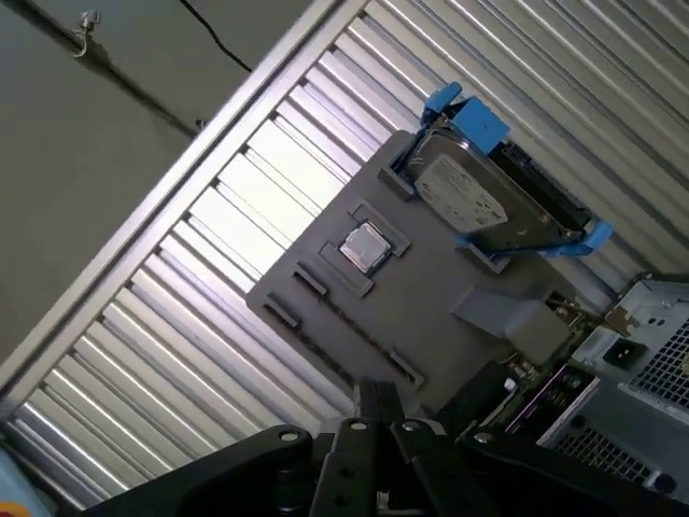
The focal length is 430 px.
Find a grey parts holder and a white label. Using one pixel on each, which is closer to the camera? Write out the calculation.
Grey parts holder: at (362, 298), depth ≈ 36.9 cm
White label: at (453, 193), depth ≈ 29.1 cm
Depths: 29.1 < 36.9
Closer: white label
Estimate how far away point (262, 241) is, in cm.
37.5
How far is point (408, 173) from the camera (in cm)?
33.5
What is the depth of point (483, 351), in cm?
37.2
